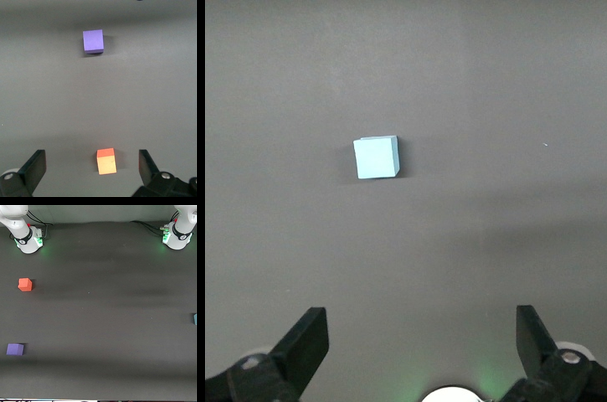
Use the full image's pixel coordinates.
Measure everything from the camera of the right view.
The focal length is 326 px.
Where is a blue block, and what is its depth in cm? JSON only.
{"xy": [376, 157], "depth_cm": 50.3}
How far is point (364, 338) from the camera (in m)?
0.650
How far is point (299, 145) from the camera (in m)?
0.553
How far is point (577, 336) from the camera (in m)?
0.657
